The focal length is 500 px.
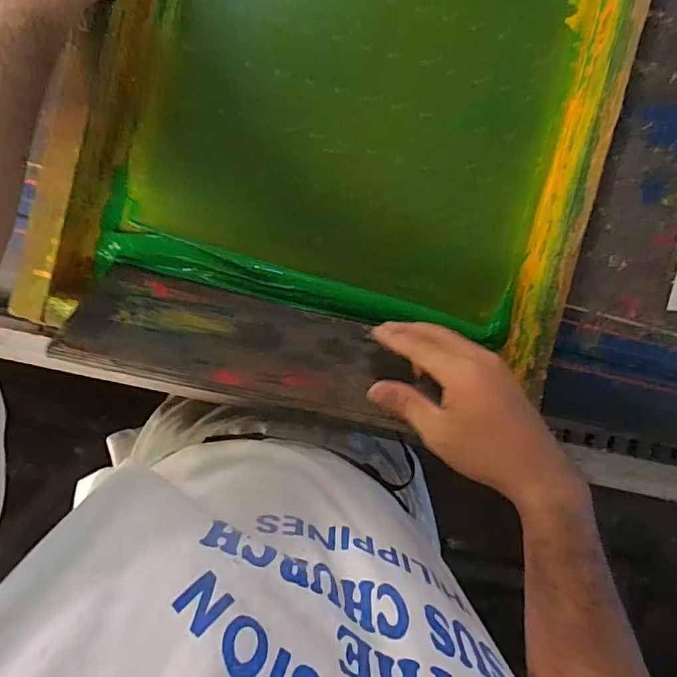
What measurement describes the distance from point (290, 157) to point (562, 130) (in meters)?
0.280

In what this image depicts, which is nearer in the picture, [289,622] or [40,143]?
[289,622]

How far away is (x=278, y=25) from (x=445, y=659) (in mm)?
525

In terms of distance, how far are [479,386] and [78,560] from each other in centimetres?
25.3

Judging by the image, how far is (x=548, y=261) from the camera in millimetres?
492

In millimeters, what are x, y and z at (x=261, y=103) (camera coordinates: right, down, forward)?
(-75, -227, 485)

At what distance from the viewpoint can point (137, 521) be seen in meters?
0.267

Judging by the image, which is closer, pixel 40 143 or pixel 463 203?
pixel 40 143

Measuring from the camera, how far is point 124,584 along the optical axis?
0.717 feet

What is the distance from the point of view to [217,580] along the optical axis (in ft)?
0.762

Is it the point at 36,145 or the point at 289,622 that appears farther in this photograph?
the point at 36,145

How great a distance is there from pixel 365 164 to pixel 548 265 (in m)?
0.206

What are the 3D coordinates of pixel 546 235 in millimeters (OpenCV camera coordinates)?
(211, -104, 510)

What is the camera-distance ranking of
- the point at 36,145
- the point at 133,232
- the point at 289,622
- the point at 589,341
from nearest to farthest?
1. the point at 289,622
2. the point at 36,145
3. the point at 133,232
4. the point at 589,341

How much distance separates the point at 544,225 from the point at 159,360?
0.397 meters

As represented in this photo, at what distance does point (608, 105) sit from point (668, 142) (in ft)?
0.372

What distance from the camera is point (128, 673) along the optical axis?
17.9cm

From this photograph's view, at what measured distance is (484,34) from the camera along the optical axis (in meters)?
0.500

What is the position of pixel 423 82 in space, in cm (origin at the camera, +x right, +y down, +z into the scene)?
(8.5, -25.4, 49.8)

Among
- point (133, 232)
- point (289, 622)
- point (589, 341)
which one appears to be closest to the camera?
point (289, 622)

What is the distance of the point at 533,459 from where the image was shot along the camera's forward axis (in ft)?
1.086

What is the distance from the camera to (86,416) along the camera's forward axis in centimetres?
73.6

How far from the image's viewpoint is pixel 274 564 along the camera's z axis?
26.5cm
